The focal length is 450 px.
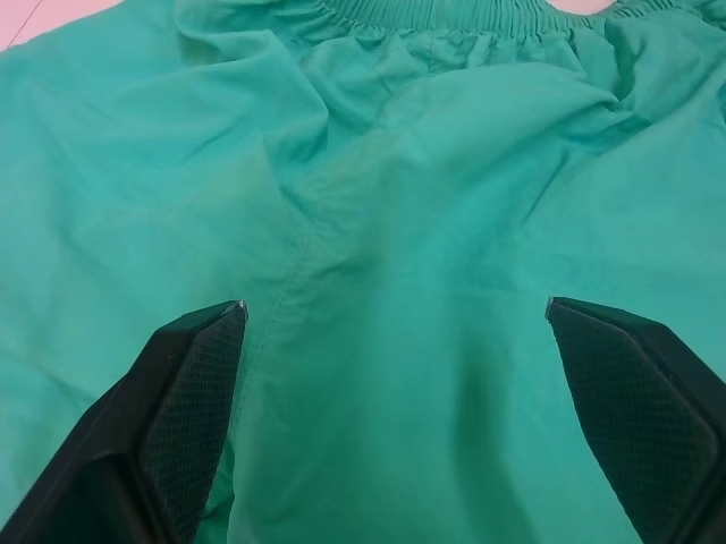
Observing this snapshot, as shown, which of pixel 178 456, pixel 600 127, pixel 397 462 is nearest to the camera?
pixel 178 456

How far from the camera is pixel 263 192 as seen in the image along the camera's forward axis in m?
0.16

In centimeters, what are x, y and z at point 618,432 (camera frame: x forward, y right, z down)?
(7.6, 4.4, 2.7)

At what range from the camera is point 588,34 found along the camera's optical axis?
19.7 centimetres

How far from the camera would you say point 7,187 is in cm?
17.4

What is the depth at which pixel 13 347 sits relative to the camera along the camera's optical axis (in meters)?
0.15

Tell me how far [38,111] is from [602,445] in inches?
9.43

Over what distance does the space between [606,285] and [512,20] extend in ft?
0.43

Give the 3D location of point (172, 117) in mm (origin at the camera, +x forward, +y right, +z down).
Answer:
(186, -80, -66)

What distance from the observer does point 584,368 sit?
0.09 m

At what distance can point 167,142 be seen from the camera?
0.18 metres

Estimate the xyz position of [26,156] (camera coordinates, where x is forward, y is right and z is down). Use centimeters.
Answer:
(18.1, -13.8, -4.8)

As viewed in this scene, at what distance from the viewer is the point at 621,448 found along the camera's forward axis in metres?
0.07

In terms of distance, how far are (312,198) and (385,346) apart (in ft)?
0.19

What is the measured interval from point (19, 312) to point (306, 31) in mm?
167

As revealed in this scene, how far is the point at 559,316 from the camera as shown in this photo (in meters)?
0.10

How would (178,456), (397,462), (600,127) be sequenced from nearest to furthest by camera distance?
(178,456) < (397,462) < (600,127)

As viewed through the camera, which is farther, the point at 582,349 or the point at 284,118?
the point at 284,118

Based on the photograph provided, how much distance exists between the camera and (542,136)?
168mm

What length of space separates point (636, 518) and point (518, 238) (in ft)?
0.33

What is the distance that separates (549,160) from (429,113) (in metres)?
0.05

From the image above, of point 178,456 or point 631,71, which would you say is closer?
point 178,456

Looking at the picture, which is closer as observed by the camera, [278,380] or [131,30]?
[278,380]
